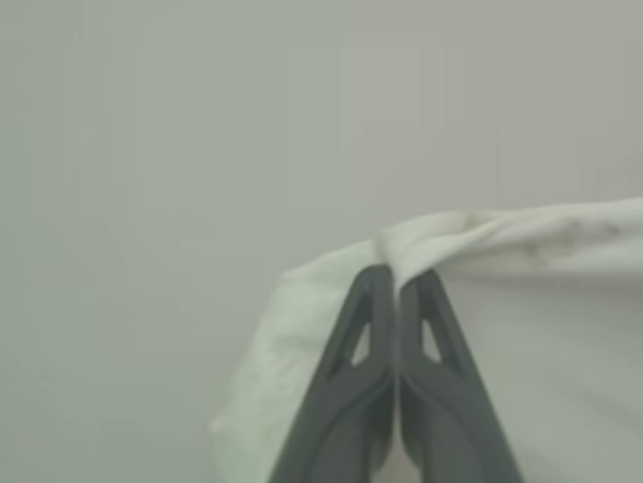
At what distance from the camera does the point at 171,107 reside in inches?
21.05

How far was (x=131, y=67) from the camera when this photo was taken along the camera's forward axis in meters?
0.531

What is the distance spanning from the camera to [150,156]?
0.534 meters

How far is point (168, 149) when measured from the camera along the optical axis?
53.7 cm

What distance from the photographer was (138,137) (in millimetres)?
534

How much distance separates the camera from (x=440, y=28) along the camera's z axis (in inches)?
20.85

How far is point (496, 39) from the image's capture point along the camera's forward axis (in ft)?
1.750
